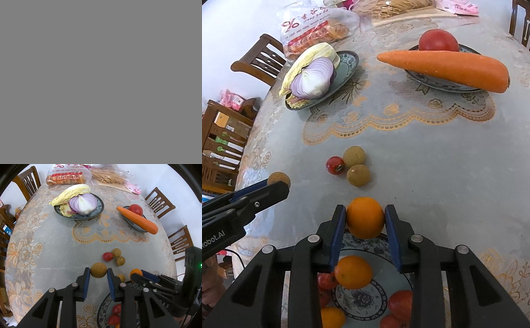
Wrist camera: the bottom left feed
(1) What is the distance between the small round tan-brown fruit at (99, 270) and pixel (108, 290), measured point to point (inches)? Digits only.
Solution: 3.6
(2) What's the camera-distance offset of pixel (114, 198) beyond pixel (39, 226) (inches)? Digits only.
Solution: 5.5
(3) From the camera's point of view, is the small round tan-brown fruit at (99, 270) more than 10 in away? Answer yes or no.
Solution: no
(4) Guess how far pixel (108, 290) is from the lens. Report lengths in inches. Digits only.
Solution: 6.7
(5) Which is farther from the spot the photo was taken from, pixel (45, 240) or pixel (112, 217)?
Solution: pixel (112, 217)
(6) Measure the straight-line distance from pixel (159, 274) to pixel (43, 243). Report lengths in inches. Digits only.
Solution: 16.4
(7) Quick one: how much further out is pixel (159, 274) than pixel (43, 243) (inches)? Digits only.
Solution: 2.3
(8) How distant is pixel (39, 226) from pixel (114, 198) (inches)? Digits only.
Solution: 13.9
